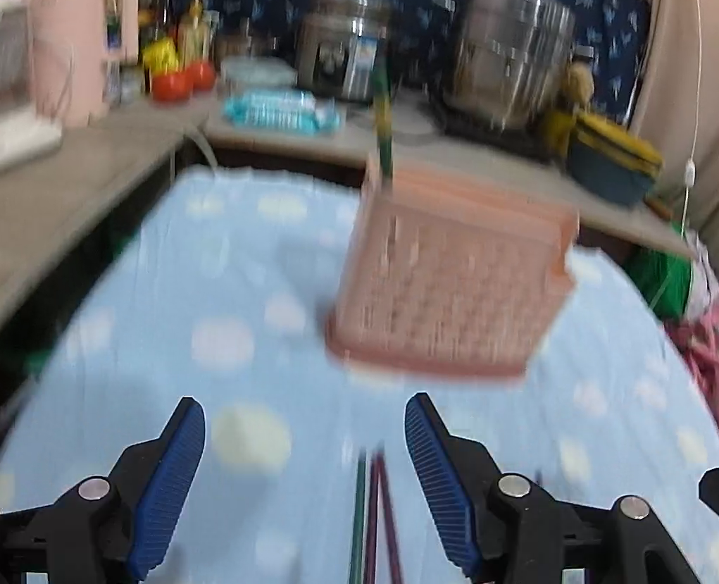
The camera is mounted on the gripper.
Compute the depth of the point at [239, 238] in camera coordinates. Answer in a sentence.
Its depth is about 43.7 cm.
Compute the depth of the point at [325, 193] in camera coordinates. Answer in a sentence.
Its depth is about 57.2 cm.
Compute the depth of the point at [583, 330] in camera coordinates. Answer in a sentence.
Its depth is about 46.5 cm.
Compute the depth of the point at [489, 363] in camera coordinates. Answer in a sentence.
Its depth is about 35.5 cm.
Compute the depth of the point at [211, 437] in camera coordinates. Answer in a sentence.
Its depth is about 26.2 cm.
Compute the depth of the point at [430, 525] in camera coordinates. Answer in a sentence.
Its depth is about 24.9 cm.
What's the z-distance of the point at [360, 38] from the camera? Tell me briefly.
Roughly 82.5 cm from the viewpoint.
